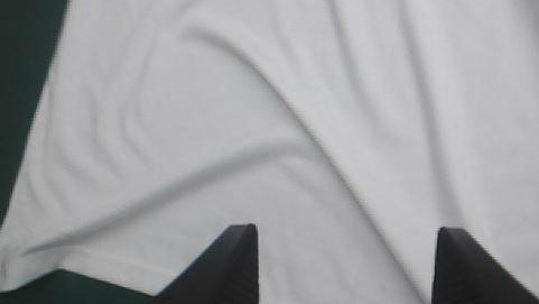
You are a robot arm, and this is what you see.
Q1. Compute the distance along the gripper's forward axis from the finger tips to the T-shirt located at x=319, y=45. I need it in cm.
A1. 32.8 centimeters ahead.

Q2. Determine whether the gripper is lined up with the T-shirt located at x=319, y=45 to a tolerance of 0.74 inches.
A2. no

